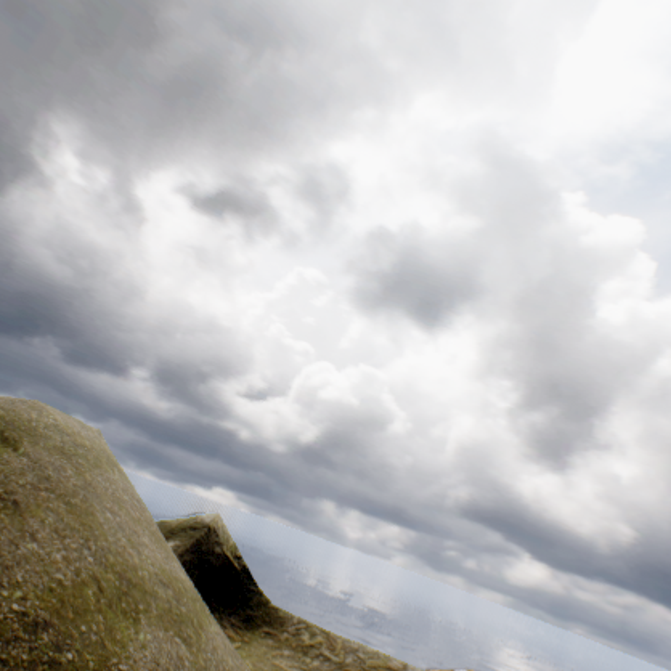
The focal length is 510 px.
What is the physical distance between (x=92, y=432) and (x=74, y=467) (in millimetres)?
3010

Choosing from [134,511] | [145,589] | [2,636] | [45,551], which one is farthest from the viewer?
[134,511]

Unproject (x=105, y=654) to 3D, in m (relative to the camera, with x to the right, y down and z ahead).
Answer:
(-2.68, 3.65, 5.75)

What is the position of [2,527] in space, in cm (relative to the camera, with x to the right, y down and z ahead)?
(-416, 239, 601)

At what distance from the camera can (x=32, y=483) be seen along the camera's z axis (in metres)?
7.10

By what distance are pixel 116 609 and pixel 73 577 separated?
2.34 ft

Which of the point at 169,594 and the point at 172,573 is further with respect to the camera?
the point at 172,573

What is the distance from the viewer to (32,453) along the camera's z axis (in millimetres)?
7674

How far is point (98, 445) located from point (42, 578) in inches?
209

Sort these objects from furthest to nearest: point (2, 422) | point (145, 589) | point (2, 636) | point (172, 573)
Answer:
point (172, 573)
point (2, 422)
point (145, 589)
point (2, 636)

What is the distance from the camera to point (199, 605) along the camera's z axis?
30.7 feet

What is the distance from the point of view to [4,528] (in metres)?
6.00

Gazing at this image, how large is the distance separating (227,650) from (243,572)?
20.8m

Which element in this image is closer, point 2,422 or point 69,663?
point 69,663

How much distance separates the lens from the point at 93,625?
19.4 ft

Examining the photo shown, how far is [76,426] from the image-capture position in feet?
33.7

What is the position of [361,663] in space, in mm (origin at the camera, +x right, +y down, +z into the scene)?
(989, 15489, 25215)

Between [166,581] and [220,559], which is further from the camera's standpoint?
[220,559]

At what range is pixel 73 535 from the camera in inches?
271

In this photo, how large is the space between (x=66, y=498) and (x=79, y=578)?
58.4 inches

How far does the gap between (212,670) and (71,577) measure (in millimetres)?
2765

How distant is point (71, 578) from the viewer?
619cm

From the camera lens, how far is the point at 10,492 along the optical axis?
261 inches
